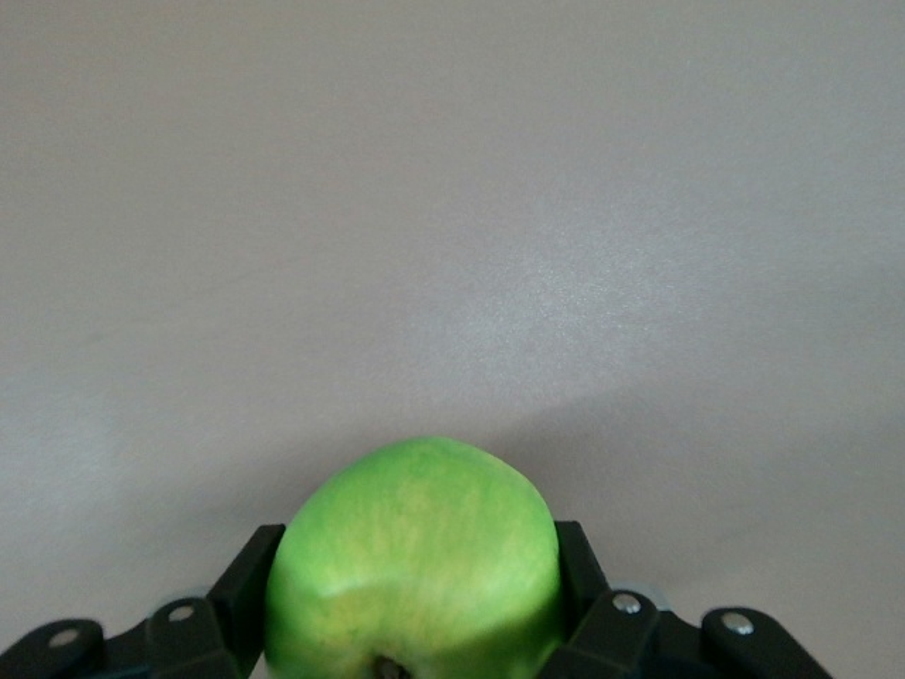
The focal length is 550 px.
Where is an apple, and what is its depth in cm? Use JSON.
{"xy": [416, 569], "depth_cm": 11.2}
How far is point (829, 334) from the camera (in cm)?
21.7
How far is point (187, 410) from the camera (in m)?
0.231
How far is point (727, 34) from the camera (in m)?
0.229
